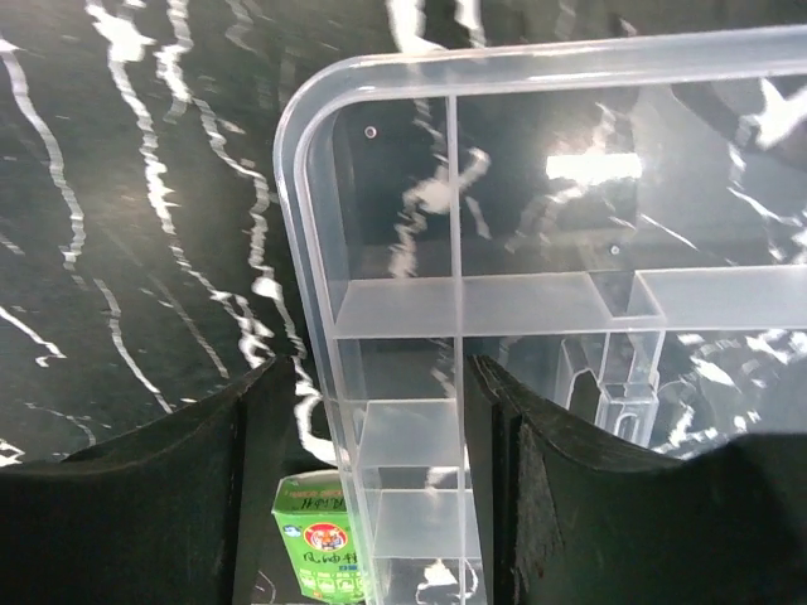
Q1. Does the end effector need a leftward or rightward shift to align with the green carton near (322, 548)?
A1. Left.

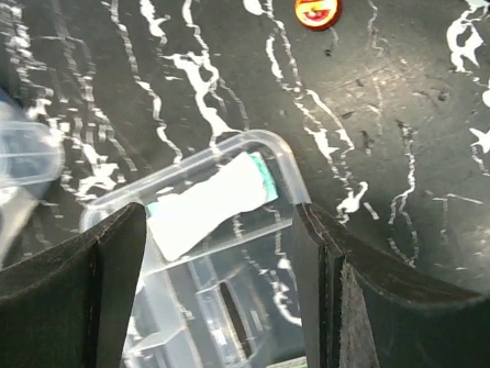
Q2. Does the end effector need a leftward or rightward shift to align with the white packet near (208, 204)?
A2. Left.

